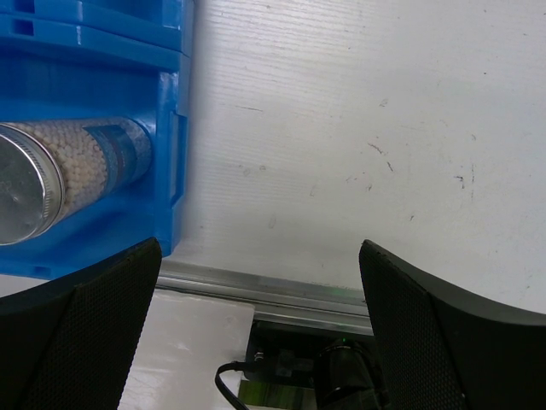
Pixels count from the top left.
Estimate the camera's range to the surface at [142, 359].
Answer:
About 354 millimeters.
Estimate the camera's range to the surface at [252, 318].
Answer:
About 344 millimeters.
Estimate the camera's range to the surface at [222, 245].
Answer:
About 325 millimeters.
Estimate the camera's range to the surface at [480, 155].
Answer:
About 300 millimeters.
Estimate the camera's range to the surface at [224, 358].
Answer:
About 354 millimeters.
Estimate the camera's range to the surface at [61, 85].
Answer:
About 282 millimeters.
